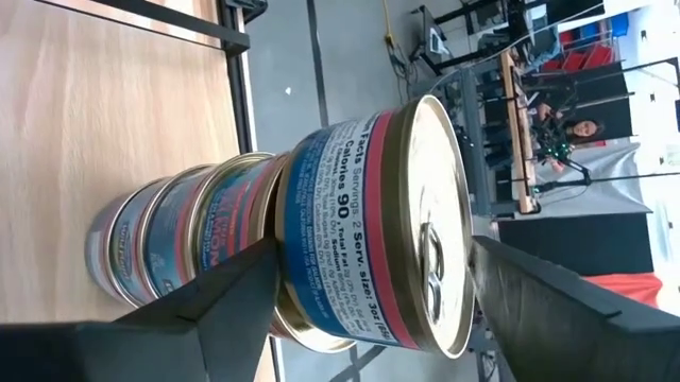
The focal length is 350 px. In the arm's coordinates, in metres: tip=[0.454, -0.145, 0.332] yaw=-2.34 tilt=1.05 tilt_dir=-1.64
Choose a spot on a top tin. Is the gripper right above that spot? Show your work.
Top tin: at (372, 227)
Going straight down, the gripper lands at: (125, 261)
Error right in the picture ≈ -0.018 m (measured in the arm's xy plane; from this camera angle, the point appears right of the landing spot)
Error up in the picture ≈ 0.005 m
Picture right, in the arm's axes = (cos(yaw), sin(yaw)) = (cos(-2.34), sin(-2.34)) = (-0.696, -0.718)
Picture up, in the arm's axes = (-sin(yaw), cos(yaw)) = (0.718, -0.696)
Move = error right × picture right + error up × picture up = -0.018 × (-0.696, -0.718) + 0.005 × (0.718, -0.696) = (0.016, 0.009) m
Goal = tip + move = (0.454, -0.145) + (0.016, 0.009) = (0.470, -0.136) m
Distance to move = √(0.016² + 0.009²) = 0.018 m
Lined up (within 0.02 m)? 0.018 < 0.02, so yes
